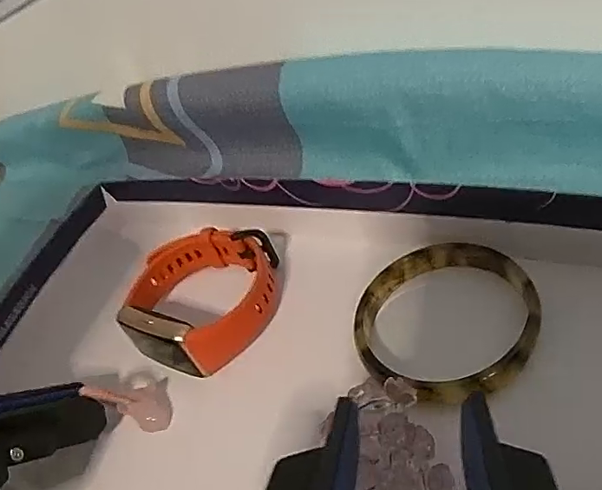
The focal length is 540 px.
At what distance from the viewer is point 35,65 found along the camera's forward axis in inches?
16.57

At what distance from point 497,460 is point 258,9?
256 mm

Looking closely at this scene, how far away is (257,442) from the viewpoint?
0.548 feet

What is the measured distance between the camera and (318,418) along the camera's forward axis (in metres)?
0.16

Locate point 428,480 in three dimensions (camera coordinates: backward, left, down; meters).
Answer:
(-0.130, -0.033, 0.063)

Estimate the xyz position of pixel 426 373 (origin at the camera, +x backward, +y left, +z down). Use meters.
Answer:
(-0.160, -0.039, 0.040)

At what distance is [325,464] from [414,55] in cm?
20.0

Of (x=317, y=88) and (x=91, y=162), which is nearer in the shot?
(x=317, y=88)

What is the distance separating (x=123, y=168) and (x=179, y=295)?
0.667 ft

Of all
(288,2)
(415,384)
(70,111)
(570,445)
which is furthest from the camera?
(70,111)

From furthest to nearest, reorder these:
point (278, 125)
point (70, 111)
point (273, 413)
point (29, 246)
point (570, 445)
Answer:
point (70, 111) > point (29, 246) > point (278, 125) > point (273, 413) > point (570, 445)

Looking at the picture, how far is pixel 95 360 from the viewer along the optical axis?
226 mm

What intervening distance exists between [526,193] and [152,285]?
0.520ft

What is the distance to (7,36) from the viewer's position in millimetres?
414

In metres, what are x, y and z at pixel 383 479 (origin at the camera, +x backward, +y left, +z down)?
(-0.131, -0.021, 0.063)

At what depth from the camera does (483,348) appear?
15.8cm

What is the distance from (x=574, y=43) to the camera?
7.60 inches

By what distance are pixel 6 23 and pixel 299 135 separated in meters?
0.33

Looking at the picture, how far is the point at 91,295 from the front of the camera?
25.8cm

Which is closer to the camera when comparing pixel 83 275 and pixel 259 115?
pixel 83 275

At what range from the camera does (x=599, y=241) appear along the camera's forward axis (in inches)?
6.07

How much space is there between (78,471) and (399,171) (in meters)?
0.20

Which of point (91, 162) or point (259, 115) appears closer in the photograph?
point (259, 115)
